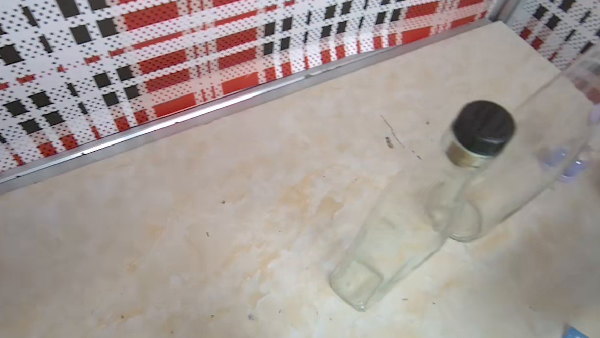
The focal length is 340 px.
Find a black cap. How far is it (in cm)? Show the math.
Pixel: (482, 126)
Edges: (469, 150), (498, 104)
Apparent size = √((498 - 469)² + (150 - 104)²) = 54 px
Actual size ≈ 2.8 cm
Distance = focal length × actual size / apparent size = 340 × 2.8 / 54 = 17.6 cm
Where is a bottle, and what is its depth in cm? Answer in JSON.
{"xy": [405, 227], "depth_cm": 24.3}
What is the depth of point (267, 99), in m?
0.55
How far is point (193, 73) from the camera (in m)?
0.53
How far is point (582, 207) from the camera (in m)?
0.47
